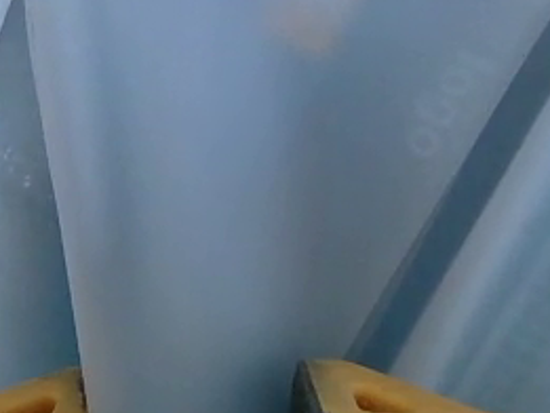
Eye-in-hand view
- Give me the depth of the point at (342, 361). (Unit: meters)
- 0.094 meters
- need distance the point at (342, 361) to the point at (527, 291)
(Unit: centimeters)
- 2.1 centimeters
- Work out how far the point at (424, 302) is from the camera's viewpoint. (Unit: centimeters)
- 9.5 centimeters
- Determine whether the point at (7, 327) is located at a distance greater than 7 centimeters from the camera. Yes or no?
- yes
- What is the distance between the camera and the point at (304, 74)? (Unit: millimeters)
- 85 millimeters
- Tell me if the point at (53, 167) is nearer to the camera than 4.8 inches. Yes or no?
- yes
